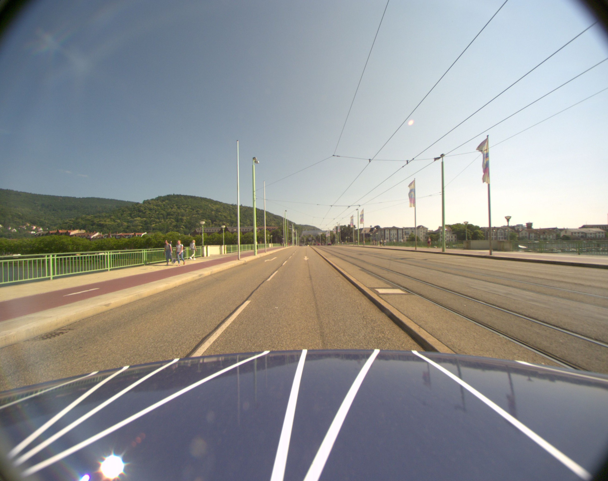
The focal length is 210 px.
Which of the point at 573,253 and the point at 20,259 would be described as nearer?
the point at 20,259

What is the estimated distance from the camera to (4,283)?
23.4 ft

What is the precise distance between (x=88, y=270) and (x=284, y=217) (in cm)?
4710

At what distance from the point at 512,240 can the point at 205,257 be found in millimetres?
29880

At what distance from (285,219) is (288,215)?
6.74m

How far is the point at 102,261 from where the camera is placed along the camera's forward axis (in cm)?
1065

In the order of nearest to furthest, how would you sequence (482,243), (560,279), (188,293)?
1. (188,293)
2. (560,279)
3. (482,243)

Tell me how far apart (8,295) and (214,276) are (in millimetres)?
6419

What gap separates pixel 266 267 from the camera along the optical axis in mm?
14382

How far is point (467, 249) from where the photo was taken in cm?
2611

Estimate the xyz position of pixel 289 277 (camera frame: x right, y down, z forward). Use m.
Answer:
(-0.74, 1.62, 9.99)

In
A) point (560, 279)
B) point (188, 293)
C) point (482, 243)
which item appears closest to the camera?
point (188, 293)

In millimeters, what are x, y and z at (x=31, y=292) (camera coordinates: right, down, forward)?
(-9018, 1642, 7026)

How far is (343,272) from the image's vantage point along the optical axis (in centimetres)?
1025

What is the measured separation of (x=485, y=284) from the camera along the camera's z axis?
7287mm

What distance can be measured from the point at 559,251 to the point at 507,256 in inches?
163

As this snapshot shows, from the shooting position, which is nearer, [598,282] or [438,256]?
[598,282]

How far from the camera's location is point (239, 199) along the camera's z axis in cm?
1774

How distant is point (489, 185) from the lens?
1757cm

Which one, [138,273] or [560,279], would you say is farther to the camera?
[138,273]

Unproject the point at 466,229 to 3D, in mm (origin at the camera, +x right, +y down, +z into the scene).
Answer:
(19869, -1682, 26220)

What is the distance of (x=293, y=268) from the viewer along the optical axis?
13.4 metres

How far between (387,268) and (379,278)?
310cm
